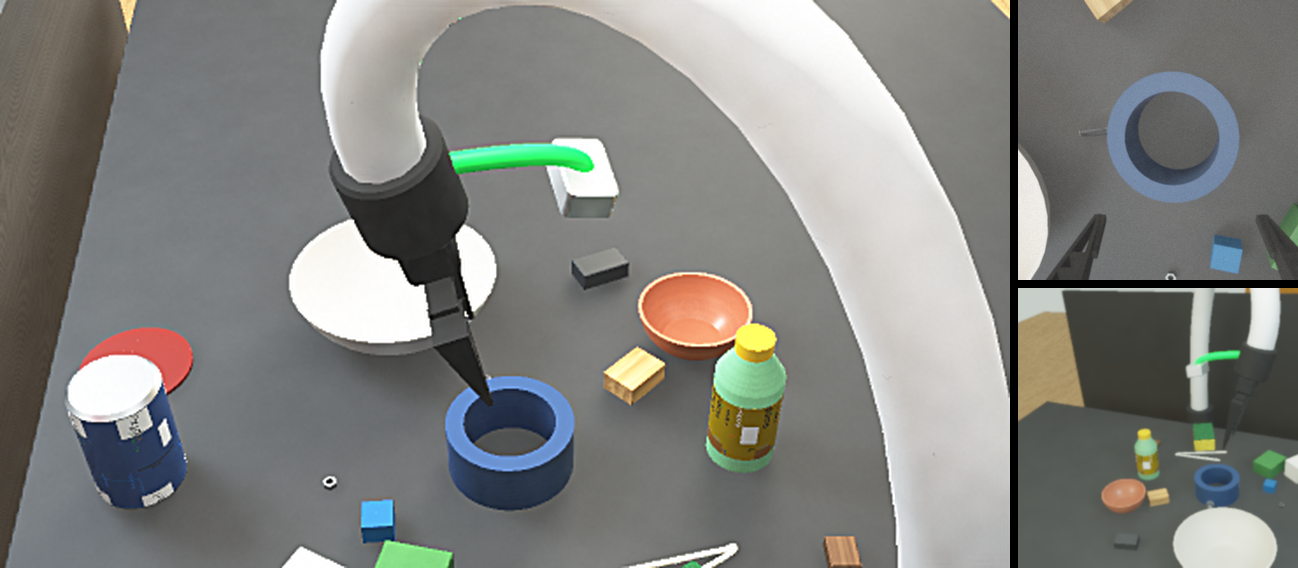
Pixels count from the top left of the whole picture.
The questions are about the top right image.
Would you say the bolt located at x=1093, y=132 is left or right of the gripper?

In the photo, the bolt located at x=1093, y=132 is found to the left of the gripper.

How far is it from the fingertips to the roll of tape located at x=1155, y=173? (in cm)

Right now, the roll of tape located at x=1155, y=173 is 11.6 centimetres from the gripper tips.

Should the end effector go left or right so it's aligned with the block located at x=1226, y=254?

To grasp the block located at x=1226, y=254, the jaws have to slide right.

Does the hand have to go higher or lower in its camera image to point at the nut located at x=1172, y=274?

As shown by the wrist cam, the gripper reaches the nut located at x=1172, y=274 in aim by moving down.

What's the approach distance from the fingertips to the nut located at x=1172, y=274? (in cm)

The gripper's remaining advance to be level with the nut located at x=1172, y=274 is 10.0 centimetres.

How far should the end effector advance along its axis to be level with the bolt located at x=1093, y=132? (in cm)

The approach depth from the fingertips to the bolt located at x=1093, y=132 is about 14.1 centimetres.

